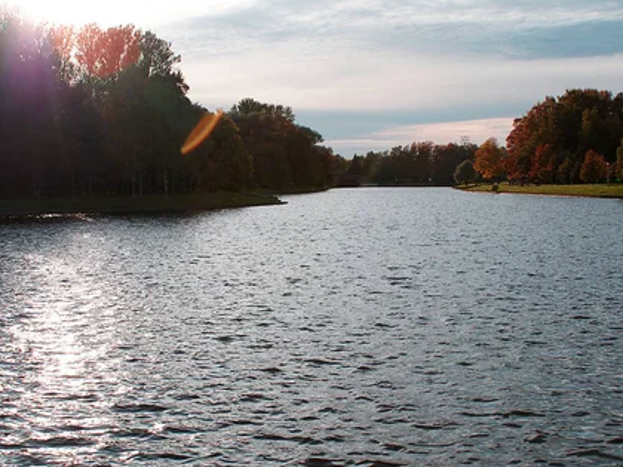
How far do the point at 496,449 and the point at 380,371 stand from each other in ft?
16.1

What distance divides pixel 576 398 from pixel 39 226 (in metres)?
61.5

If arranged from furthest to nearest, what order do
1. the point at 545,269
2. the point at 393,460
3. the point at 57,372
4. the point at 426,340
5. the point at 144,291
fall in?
the point at 545,269
the point at 144,291
the point at 426,340
the point at 57,372
the point at 393,460

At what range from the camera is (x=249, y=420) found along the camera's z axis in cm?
1356

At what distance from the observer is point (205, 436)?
1272 cm

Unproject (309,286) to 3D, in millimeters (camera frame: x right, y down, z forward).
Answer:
(-80, 1951, 30399)

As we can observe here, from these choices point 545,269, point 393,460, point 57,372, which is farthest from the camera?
point 545,269

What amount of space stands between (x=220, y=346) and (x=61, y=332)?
15.4 feet

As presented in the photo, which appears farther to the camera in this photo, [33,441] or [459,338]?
[459,338]

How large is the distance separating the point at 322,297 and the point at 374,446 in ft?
50.7

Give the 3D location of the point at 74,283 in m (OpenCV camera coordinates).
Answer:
(-9.00, 1.92, 31.73)

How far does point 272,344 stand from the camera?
775 inches

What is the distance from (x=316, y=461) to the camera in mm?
11589

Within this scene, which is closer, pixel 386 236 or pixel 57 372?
pixel 57 372

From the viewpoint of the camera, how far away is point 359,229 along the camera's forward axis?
6692 cm

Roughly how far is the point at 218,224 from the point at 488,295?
48531 millimetres

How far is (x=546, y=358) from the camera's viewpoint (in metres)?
18.0

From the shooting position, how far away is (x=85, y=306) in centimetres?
2603

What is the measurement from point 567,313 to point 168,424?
14.3 m

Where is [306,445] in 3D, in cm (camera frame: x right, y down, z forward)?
(-8, 313, 1229)

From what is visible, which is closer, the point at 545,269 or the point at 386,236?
the point at 545,269

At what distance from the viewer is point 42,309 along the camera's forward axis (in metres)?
25.4

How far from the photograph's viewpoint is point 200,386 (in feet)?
51.8
